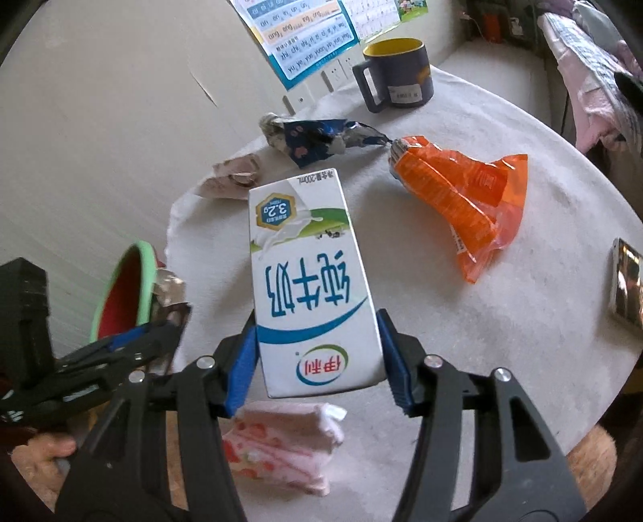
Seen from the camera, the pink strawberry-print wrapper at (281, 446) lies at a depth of 125 mm.
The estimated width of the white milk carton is 49 mm.
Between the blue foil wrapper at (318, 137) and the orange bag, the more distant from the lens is the blue foil wrapper.
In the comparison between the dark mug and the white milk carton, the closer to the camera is the white milk carton.
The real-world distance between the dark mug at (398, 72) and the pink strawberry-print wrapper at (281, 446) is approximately 378 mm.
